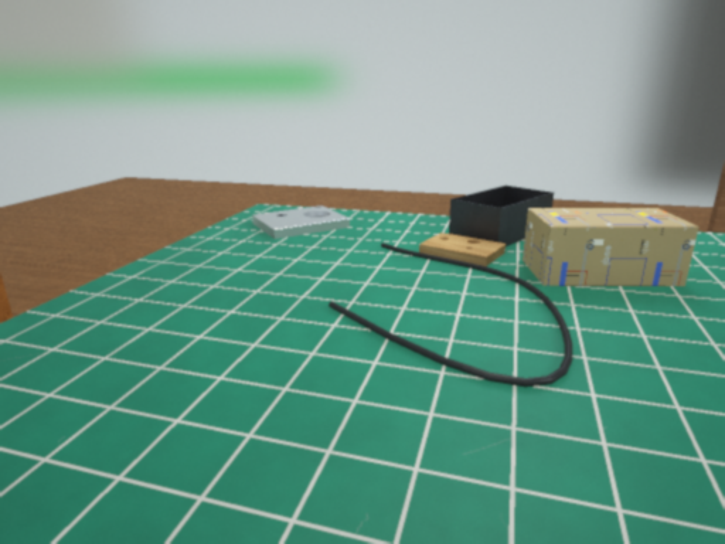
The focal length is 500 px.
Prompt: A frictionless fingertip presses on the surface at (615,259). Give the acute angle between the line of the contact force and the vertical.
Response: 90°

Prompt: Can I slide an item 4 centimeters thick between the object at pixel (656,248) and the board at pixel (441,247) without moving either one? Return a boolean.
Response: false

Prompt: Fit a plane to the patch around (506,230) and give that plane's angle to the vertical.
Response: 0°

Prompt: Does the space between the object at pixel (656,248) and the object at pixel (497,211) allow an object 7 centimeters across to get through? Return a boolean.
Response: false

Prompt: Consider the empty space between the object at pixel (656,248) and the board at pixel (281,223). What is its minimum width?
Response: 25 centimeters

